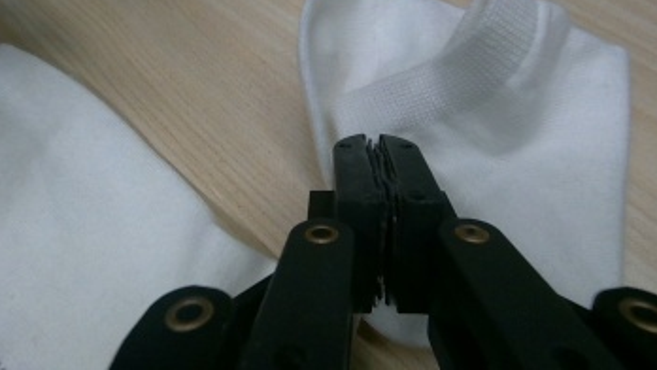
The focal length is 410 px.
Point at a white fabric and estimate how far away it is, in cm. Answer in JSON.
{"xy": [484, 82], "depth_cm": 9.2}
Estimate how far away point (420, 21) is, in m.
0.111
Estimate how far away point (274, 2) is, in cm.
14.8
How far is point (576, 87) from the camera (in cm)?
10.0
